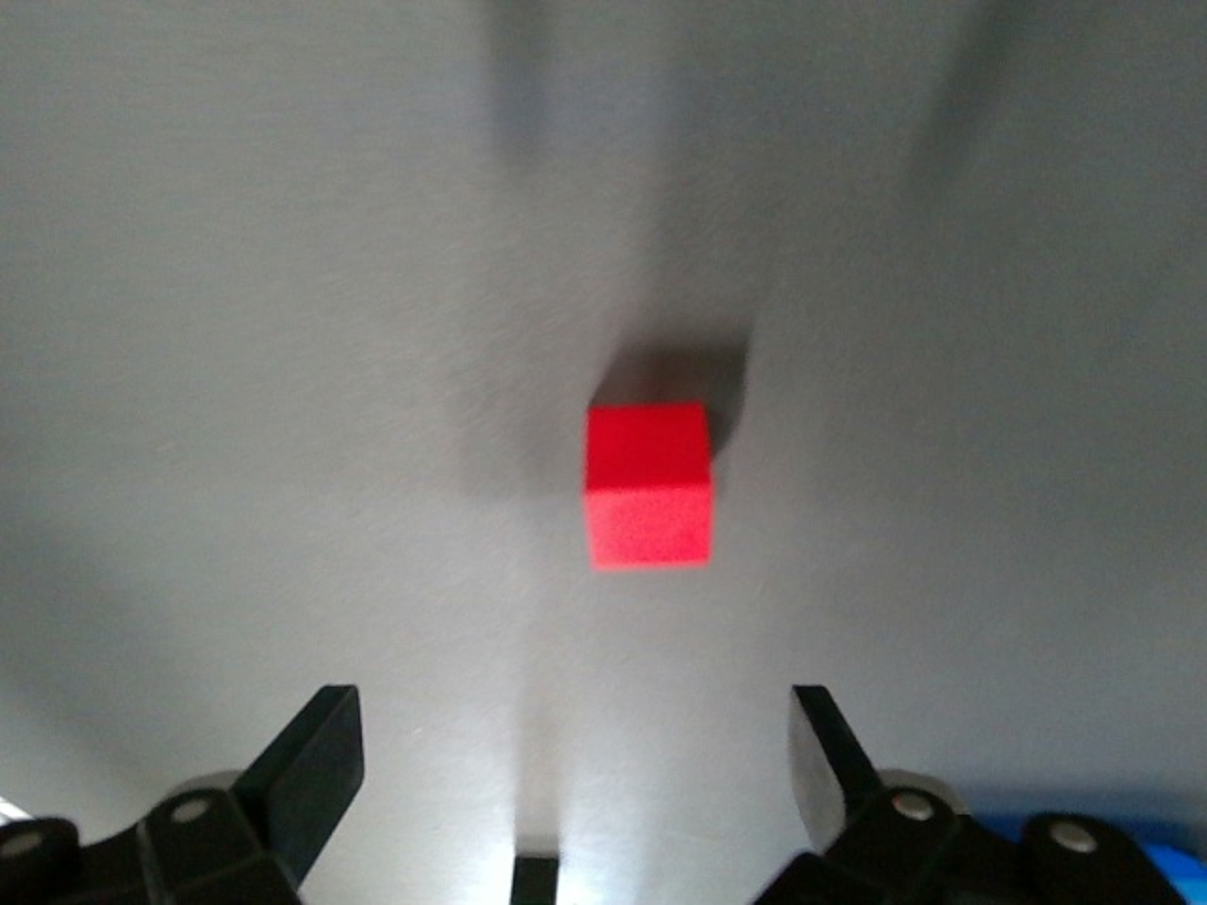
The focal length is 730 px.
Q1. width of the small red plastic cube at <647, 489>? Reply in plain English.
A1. A grasp on the small red plastic cube at <647, 489> requires a jaw opening of about 3.4 cm.

